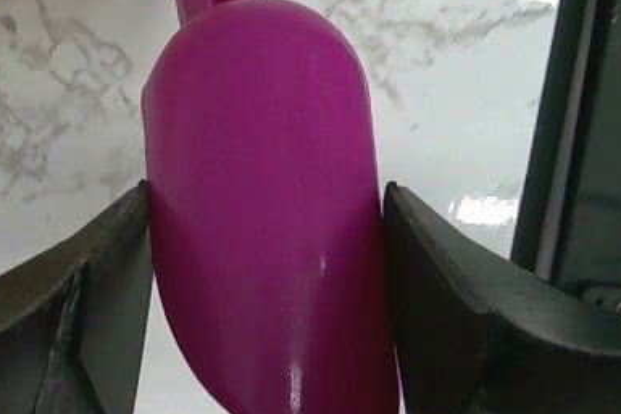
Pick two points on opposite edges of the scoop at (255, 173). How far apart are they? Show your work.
True size ~ 5.0 cm
Edge pixels: (150, 184), (375, 162)
Apparent size = sqrt((375 - 150)**2 + (184 - 162)**2) = 226 px
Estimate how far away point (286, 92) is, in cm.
13.3
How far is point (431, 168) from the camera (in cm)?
34.6
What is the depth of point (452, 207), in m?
0.354
